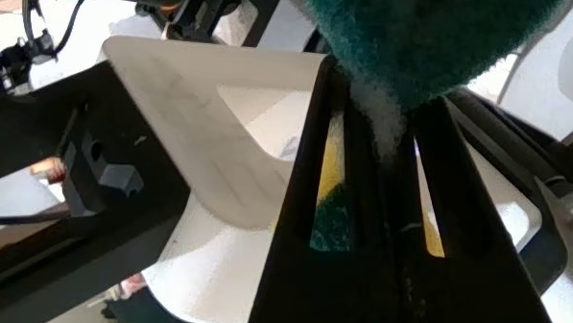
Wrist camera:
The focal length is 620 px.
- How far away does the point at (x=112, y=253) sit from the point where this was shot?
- About 24.9 cm.
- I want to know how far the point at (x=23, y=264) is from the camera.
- 23.2 cm or so.
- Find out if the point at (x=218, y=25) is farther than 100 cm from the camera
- No
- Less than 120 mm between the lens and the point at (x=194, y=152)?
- No
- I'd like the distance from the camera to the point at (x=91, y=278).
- Approximately 25.1 cm.
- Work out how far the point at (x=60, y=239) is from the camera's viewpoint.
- That's 23.6 cm.
